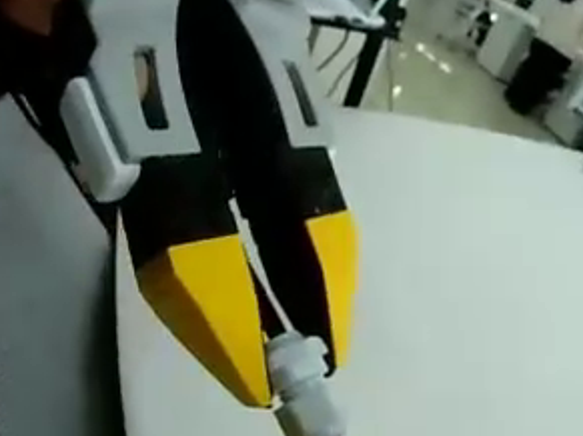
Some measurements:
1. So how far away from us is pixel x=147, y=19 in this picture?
Approximately 4.3 in.
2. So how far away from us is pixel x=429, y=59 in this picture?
Approximately 140.1 in.
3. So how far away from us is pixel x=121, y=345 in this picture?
Approximately 11.5 in.
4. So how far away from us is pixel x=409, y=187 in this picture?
Approximately 21.2 in.
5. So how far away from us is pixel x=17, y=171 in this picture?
Approximately 10.1 in.
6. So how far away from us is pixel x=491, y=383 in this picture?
Approximately 13.3 in.
